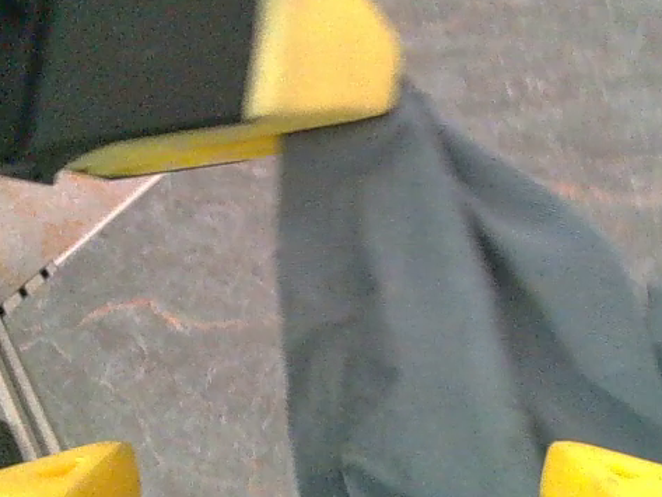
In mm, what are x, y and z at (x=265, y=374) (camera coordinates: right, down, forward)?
(-48, 92, 397)

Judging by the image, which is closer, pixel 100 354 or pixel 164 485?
pixel 164 485

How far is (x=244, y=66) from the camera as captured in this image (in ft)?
0.291

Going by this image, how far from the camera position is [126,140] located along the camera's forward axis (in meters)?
0.088

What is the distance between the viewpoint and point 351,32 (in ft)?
0.336

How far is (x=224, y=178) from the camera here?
1.842 feet

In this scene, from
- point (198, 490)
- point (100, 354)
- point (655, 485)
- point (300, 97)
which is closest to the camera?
point (655, 485)

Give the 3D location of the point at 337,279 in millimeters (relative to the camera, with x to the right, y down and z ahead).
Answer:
(2, 7, 127)

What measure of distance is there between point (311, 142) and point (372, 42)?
2.3 centimetres

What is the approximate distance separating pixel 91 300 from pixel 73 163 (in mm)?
465

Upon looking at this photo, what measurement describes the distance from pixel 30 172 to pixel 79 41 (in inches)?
1.08

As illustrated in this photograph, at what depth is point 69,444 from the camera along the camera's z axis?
0.424 meters

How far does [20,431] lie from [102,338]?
0.318ft

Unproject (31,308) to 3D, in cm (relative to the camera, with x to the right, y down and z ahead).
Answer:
(-30.1, 6.1, 54.9)

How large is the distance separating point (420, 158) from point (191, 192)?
479 millimetres

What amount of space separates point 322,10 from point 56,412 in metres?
0.455

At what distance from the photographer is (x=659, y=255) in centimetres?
34.2

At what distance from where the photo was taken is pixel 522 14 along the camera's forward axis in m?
0.548

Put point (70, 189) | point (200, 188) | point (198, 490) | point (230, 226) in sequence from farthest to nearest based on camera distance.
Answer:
1. point (70, 189)
2. point (200, 188)
3. point (230, 226)
4. point (198, 490)

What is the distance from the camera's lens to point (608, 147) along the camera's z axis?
40.9 cm

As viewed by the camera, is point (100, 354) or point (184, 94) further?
point (100, 354)

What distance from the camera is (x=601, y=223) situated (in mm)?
372
